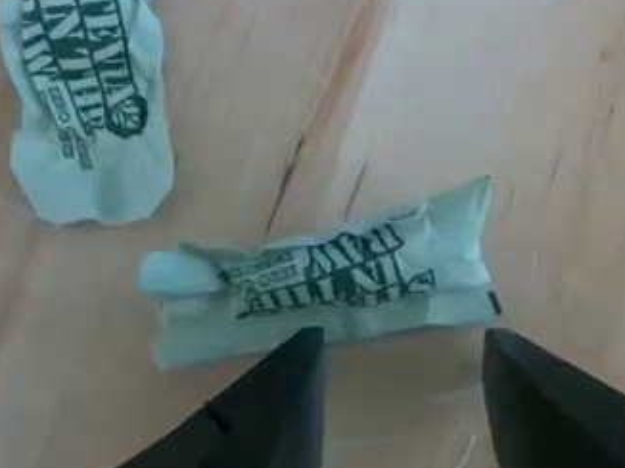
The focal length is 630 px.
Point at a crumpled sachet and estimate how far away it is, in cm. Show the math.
Position in the image: (323, 275)
Edge pixels: (160, 311), (484, 250)
Size in the image = √((484 - 160)² + (311 - 250)²) = 330 px
Real size ≈ 5.7 cm
Depth = focal length · real size / size in the image = 630 · 5.7 / 330 = 10.9 cm
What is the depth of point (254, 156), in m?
0.112
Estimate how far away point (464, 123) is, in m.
0.115
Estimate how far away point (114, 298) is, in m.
0.108
